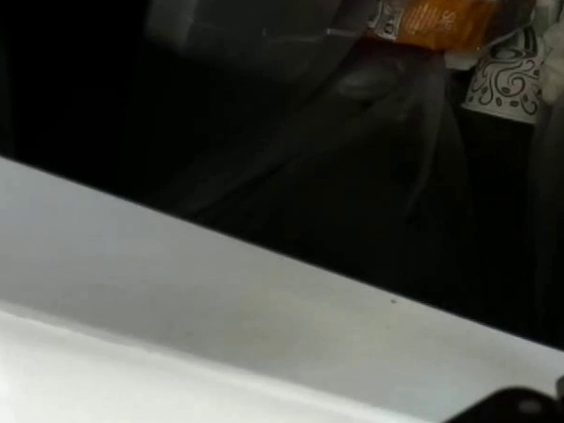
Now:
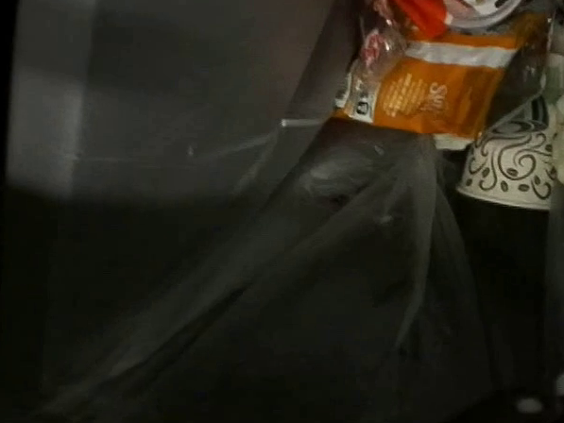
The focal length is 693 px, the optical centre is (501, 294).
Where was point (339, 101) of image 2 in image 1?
[371, 23]
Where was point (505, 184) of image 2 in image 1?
[500, 100]
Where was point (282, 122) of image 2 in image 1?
[327, 30]
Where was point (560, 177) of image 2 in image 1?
[544, 96]
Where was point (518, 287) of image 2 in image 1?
[505, 185]
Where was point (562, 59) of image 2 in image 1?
[551, 2]
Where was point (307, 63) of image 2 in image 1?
out of view
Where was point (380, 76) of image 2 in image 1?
[404, 2]
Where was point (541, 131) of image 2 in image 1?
[531, 58]
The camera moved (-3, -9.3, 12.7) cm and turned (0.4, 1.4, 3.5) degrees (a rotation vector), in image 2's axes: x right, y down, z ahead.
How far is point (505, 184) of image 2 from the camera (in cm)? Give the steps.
Same point in image 1: (500, 100)
Lens distortion: small
With the camera's turn undone = (500, 100) rotated by (-0.4, -1.4, -3.5) degrees = (471, 106)
Parallax in y = 106 - 184 = -78 px
Pixels from centre = 106 - 294 = -188 px
Depth = (focal length * move down - pixels from centre * move ahead) / parallax = (693 * (-9.3) - (-188) * 12.7) / (-78) = (-6444.9 - (-2387.6)) / (-78) = -4057.3 / (-78) = 52.0 cm
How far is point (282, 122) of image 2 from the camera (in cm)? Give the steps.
Same point in image 1: (327, 30)
Lens distortion: small
With the camera's turn undone = (327, 30) rotated by (-0.4, -1.4, -3.5) degrees = (294, 45)
Parallax in y = 45 - 122 = -77 px
Pixels from centre = 45 - 294 = -249 px
Depth = (focal length * move down - pixels from centre * move ahead) / parallax = (693 * (-9.3) - (-249) * 12.7) / (-77) = (-6444.9 - (-3162.3)) / (-77) = -3282.6 / (-77) = 42.6 cm
